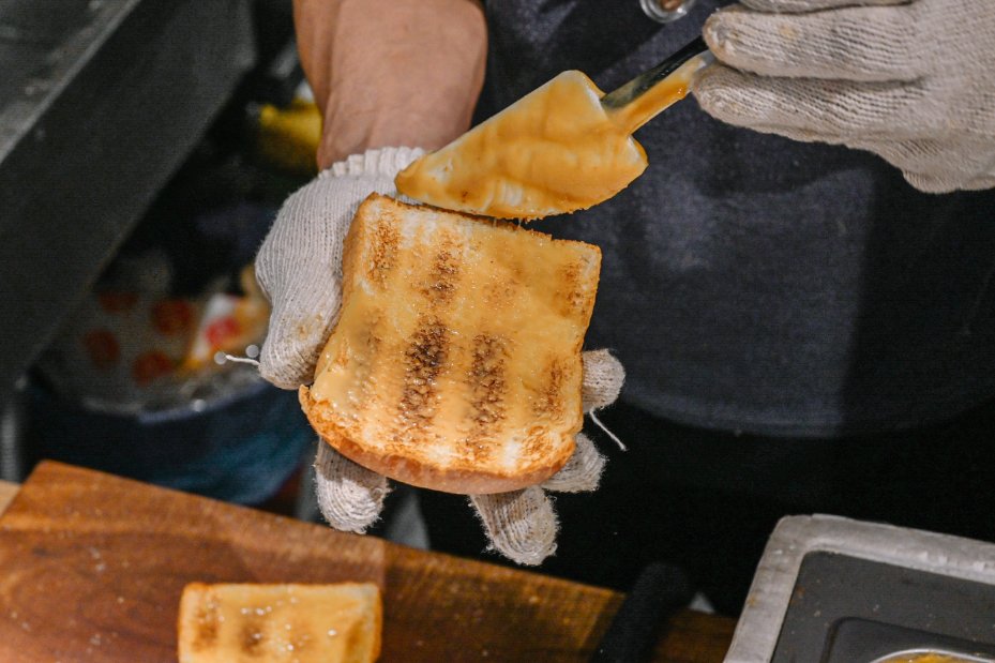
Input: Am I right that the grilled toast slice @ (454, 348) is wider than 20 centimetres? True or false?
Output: false
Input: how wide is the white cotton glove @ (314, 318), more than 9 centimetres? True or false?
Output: true
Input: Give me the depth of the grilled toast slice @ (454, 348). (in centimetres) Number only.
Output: 62.8
